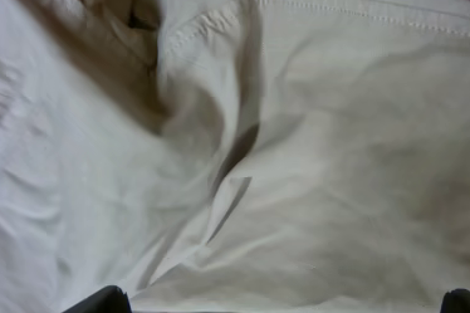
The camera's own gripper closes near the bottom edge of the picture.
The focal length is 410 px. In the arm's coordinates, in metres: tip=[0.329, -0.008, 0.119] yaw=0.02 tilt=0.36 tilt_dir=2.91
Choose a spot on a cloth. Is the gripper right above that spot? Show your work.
Cloth: at (303, 155)
Where the gripper would land: (357, 175)
Error right in the picture ~ -0.024 m
Error up in the picture ~ 0.007 m
Picture right, in the arm's axes = (cos(yaw), sin(yaw)) = (cos(0.02), sin(0.02)) = (1.000, 0.020)
Picture up, in the arm's axes = (-sin(yaw), cos(yaw)) = (-0.020, 1.000)
Move = error right * picture right + error up * picture up = -0.024 * (1.000, 0.020) + 0.007 * (-0.020, 1.000) = (-0.024, 0.007) m
New position = tip + move = (0.329, -0.008) + (-0.024, 0.007) = (0.305, -0.001) m
Length of the move = sqrt((-0.024)**2 + 0.007**2) = 0.025 m
Lined up (within 0.02 m)? 0.025 >= 0.02, so no
